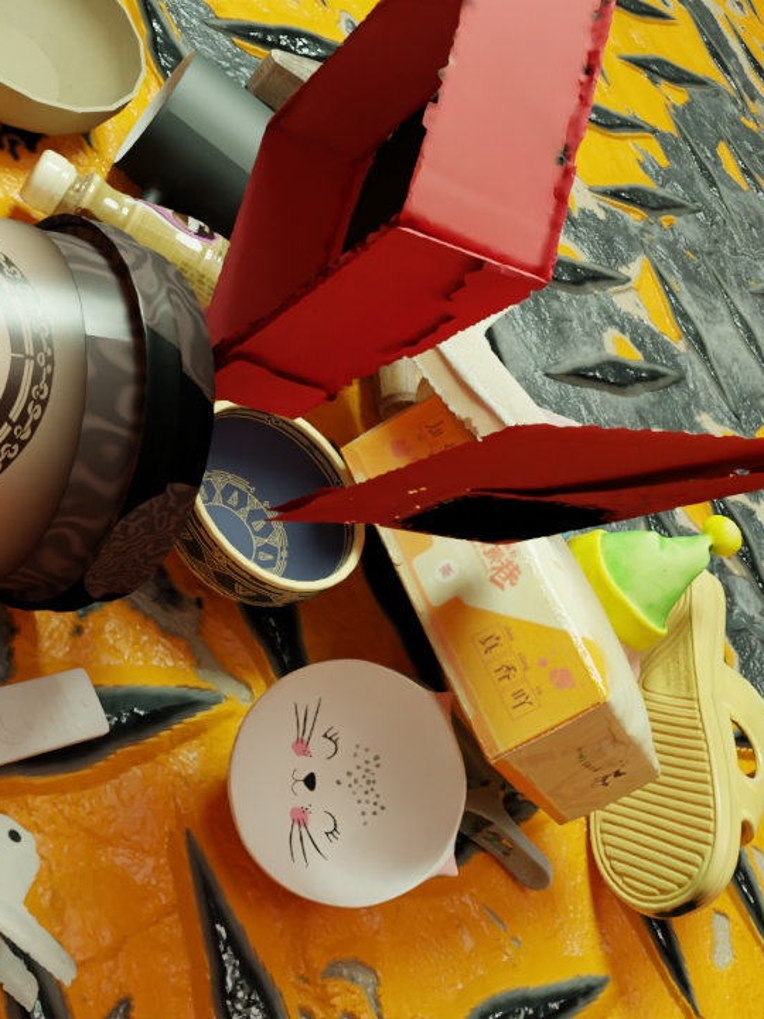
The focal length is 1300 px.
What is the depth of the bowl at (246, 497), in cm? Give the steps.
Edge pixels: (266, 413), (266, 606)
Physical size ≈ 10.2 cm
Apparent size = 606 − 413 = 193 px
Distance = focal length × physical size / apparent size = 1300 × 10.2 / 193 = 68.7 cm
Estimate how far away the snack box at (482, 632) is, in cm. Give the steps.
Edge pixels: (403, 411), (605, 804)
Physical size ≈ 23.4 cm
Apparent size = √((605 − 403)² + (804 − 411)²) = 442 px
Distance = focal length × physical size / apparent size = 1300 × 23.4 / 442 = 68.8 cm
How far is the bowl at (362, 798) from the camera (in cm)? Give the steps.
Edge pixels: (346, 659), (346, 908)
Physical size ≈ 12.1 cm
Apparent size = 908 − 659 = 249 px
Distance = focal length × physical size / apparent size = 1300 × 12.1 / 249 = 63.2 cm
